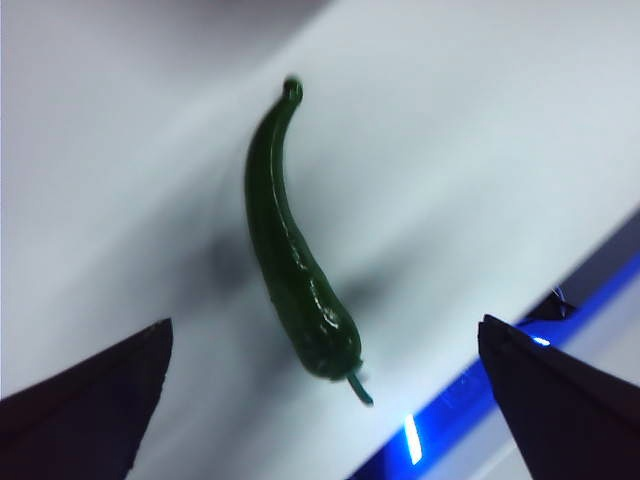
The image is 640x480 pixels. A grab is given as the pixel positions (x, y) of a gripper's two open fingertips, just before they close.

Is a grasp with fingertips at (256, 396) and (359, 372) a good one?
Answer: No

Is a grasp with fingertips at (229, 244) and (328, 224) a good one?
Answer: Yes

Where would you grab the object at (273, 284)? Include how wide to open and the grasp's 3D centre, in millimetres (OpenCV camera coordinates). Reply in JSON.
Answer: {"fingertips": [[232, 238], [323, 217]], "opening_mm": 49, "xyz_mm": [-26, -7, 241]}

